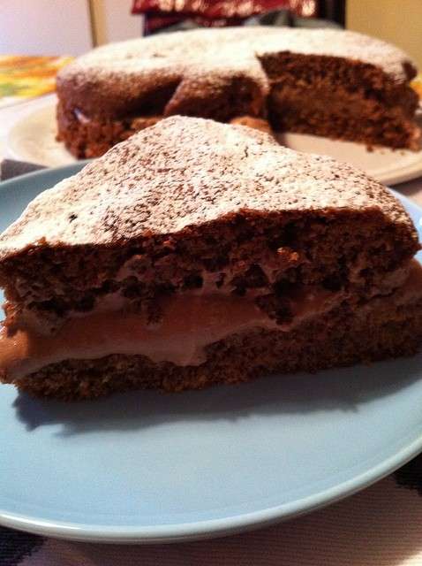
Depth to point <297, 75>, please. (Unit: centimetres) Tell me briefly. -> In camera coordinates, point <297, 75> has a depth of 59.4 centimetres.
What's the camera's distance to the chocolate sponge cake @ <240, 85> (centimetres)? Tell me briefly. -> The camera is separated from the chocolate sponge cake @ <240, 85> by 54.8 centimetres.
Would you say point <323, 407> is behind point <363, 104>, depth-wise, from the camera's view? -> No.
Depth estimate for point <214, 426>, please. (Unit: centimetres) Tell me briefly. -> The camera is separated from point <214, 426> by 35.5 centimetres.
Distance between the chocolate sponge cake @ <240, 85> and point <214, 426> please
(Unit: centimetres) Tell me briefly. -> The segment joining the chocolate sponge cake @ <240, 85> and point <214, 426> has a length of 26.7 centimetres.
